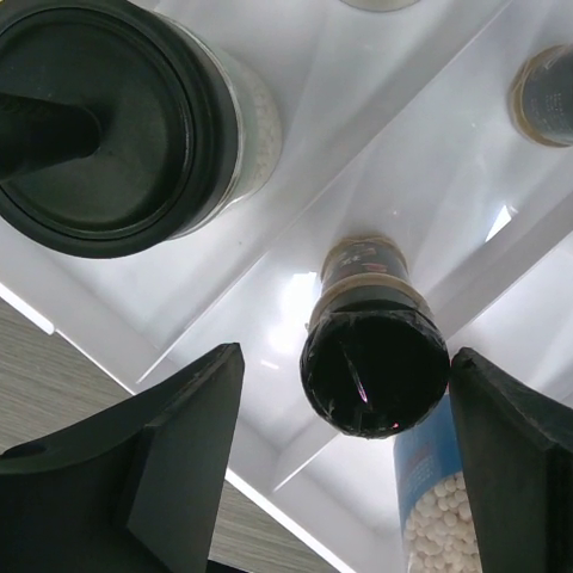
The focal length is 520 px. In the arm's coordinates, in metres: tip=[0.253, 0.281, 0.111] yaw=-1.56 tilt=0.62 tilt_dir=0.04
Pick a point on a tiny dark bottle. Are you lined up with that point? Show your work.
Tiny dark bottle: pixel (374, 358)
Where the gripper would land if lowered straight down: (341, 355)
Offset right in the picture ≈ 0.009 m
Offset up in the picture ≈ 0.008 m
Picture right, in the arm's axes = (cos(yaw), sin(yaw)) = (cos(-1.56), sin(-1.56)) = (0.011, -1.000)
Picture up, in the arm's axes = (-sin(yaw), cos(yaw)) = (1.000, 0.011)
Move = offset right * picture right + offset up * picture up = 0.009 * (0.011, -1.000) + 0.008 * (1.000, 0.011) = (0.008, -0.009) m
New position = tip + move = (0.253, 0.281) + (0.008, -0.009) = (0.261, 0.272) m
Length of the move = sqrt(0.008^2 + (-0.009)^2) = 0.012 m
Lined up (within 0.02 m)? 0.012 < 0.02, so yes
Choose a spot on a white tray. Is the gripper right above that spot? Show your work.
White tray: pixel (425, 179)
Where the gripper would land if lowered straight down: (341, 355)
Offset right in the picture ≈ 0.034 m
Offset up in the picture ≈ 0.046 m
Picture right, in the arm's axes = (cos(yaw), sin(yaw)) = (cos(-1.56), sin(-1.56)) = (0.011, -1.000)
Picture up, in the arm's axes = (-sin(yaw), cos(yaw)) = (1.000, 0.011)
Move = offset right * picture right + offset up * picture up = 0.034 * (0.011, -1.000) + 0.046 * (1.000, 0.011) = (0.046, -0.033) m
New position = tip + move = (0.253, 0.281) + (0.046, -0.033) = (0.299, 0.248) m
Length of the move = sqrt(0.046^2 + (-0.033)^2) = 0.057 m
Lined up (within 0.02 m)? 0.057 >= 0.02, so no
